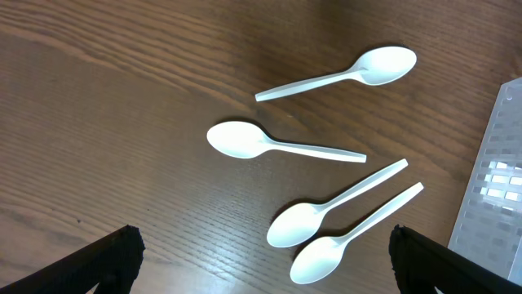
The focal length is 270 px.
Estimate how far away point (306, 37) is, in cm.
28.6
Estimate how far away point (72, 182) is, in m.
0.292
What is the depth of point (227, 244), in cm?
28.7
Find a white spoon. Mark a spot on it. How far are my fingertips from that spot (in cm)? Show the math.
Where the fingertips would meet: pixel (260, 241), depth ≈ 9.5 cm
White spoon: pixel (240, 140), depth ≈ 27.9 cm
Forward = object depth - fingertip depth = 27.9 - 9.5 = 18.4 cm
Right of the fingertips ≈ -2.3 cm
Down from the fingertips ≈ -4.1 cm
Distance = sqrt(forward^2 + right^2 + down^2) = sqrt(18.4^2 + (-2.3)^2 + (-4.1)^2) = 19.0 cm
